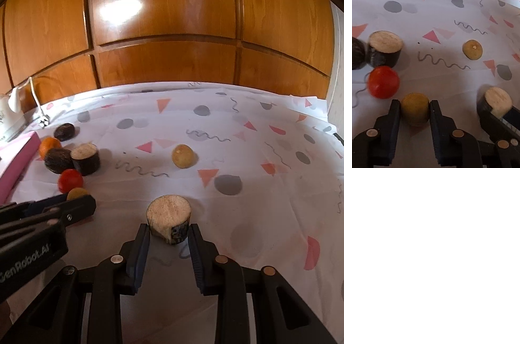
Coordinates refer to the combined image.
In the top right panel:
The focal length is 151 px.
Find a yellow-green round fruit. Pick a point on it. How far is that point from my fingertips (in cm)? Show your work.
Where the fingertips would meet: at (413, 104), depth ≈ 13.1 cm
Yellow-green round fruit: at (415, 109), depth ≈ 10.9 cm
Forward = object depth − fingertip depth = 10.9 − 13.1 = -2.2 cm
Right of the fingertips ≈ 0.1 cm
Down from the fingertips ≈ -0.2 cm
Straight-line distance = √(forward² + right² + down²) = √((-2.2)² + 0.1² + (-0.2)²) = 2.2 cm
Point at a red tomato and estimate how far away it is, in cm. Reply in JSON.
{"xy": [383, 82], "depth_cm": 12.4}
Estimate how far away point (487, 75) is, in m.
0.185
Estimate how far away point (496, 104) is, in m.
0.132
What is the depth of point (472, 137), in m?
0.072
